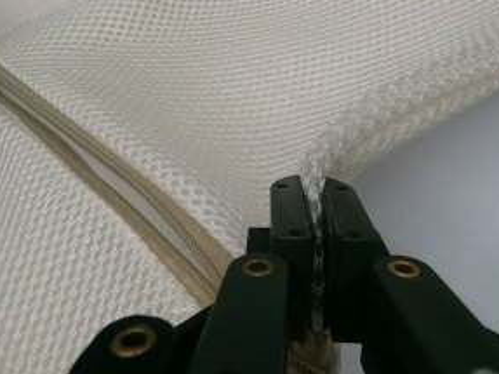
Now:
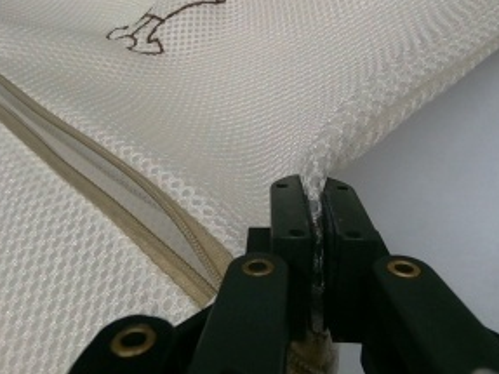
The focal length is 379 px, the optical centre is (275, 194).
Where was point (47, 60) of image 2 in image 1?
[87, 46]
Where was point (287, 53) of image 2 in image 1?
[335, 41]
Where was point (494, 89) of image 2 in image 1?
out of view
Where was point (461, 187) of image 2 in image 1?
out of view
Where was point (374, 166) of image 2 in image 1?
[431, 163]
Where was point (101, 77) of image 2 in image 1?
[142, 65]
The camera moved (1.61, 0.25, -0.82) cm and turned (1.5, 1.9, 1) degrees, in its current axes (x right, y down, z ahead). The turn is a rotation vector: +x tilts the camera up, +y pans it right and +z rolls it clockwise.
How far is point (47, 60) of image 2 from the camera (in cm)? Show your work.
Same point in image 1: (87, 46)
Lens distortion: small
With the camera's turn undone = (87, 46) rotated by (-1.5, -1.9, -1) degrees = (71, 58)
Shift in x = 71 - 47 = 24 px
Pixels from centre = 71 - 275 = -204 px
Depth = (focal length * move right - pixels from centre * move ahead) / shift = (379 * 1.61 - (-204) * (-0.82)) / 24 = (610.19 - 167.28) / 24 = 442.91 / 24 = 18.5 cm
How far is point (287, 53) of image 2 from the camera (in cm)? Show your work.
Same point in image 1: (335, 41)
Lens distortion: small
With the camera's turn undone = (335, 41) rotated by (-1.5, -1.9, -1) degrees = (319, 52)
Shift in x = 319 - 287 = 32 px
Pixels from centre = 319 - 275 = 44 px
Depth = (focal length * move right - pixels from centre * move ahead) / shift = (379 * 1.61 - 44 * (-0.82)) / 32 = (610.19 - (-36.08)) / 32 = 646.27 / 32 = 20.2 cm
